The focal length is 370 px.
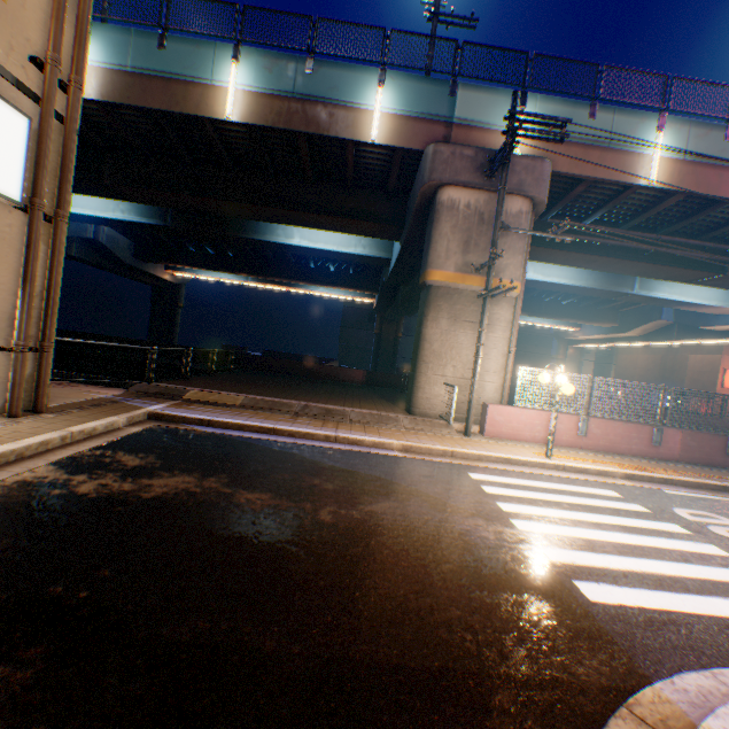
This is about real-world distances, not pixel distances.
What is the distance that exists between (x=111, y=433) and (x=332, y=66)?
44.0 feet

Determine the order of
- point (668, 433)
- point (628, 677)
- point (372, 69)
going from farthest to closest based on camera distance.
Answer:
point (372, 69), point (668, 433), point (628, 677)

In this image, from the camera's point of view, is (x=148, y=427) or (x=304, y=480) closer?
(x=304, y=480)

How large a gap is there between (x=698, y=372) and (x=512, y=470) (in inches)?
1377

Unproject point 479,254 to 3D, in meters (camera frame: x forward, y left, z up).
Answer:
(12.30, -3.84, 3.69)

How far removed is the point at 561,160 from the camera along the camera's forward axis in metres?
13.0

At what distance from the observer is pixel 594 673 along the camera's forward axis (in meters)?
2.81

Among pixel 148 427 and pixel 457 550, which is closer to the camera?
pixel 457 550

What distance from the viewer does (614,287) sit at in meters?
22.2

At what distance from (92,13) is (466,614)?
40.2ft

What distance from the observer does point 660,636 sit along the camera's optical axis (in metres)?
3.34

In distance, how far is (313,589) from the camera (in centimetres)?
335

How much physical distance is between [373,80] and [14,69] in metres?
10.3

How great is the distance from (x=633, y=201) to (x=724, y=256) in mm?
6279

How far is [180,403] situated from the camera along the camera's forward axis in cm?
999

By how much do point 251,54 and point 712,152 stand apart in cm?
1659

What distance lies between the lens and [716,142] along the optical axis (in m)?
13.2

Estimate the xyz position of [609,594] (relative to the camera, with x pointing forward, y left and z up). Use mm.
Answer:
(3920, -2613, -2456)

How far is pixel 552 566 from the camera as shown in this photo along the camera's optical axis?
434 centimetres

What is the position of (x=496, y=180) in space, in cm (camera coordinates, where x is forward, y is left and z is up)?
(1216, -436, 607)

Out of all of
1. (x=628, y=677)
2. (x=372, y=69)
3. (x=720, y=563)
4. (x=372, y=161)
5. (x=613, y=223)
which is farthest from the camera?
(x=613, y=223)

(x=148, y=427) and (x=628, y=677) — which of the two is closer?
(x=628, y=677)

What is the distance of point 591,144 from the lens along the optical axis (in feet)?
42.8
